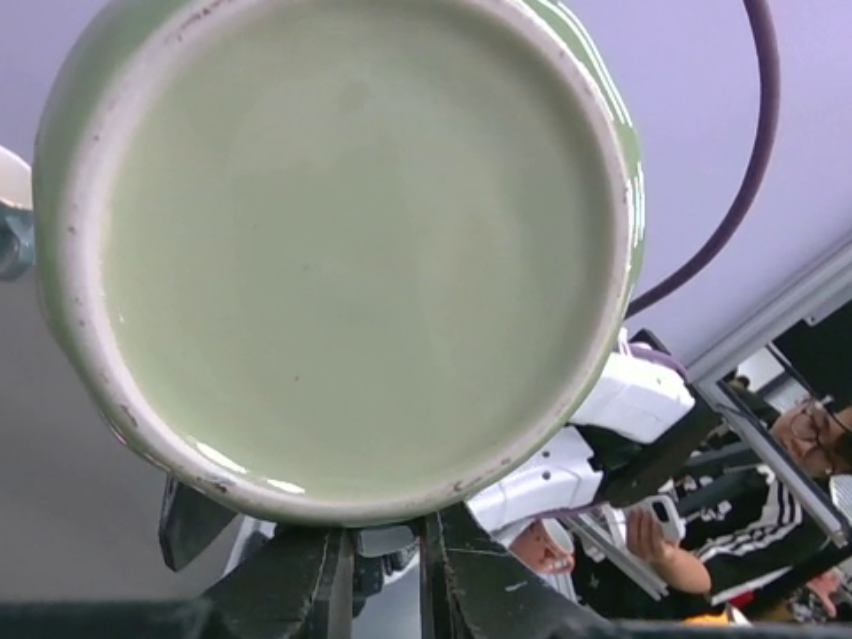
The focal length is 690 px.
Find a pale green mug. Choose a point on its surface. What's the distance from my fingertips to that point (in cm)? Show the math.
Where the fingertips would meet: at (387, 485), depth ≈ 14.9 cm
Pale green mug: at (340, 209), depth ≈ 7.9 cm
Forward = object depth - fingertip depth = 7.9 - 14.9 = -7.0 cm
Right of the fingertips ≈ -0.6 cm
Down from the fingertips ≈ -4.1 cm
Straight-line distance = sqrt(forward^2 + right^2 + down^2) = sqrt((-7.0)^2 + (-0.6)^2 + (-4.1)^2) = 8.1 cm
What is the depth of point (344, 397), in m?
0.090
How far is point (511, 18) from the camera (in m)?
0.073
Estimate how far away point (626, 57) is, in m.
0.663
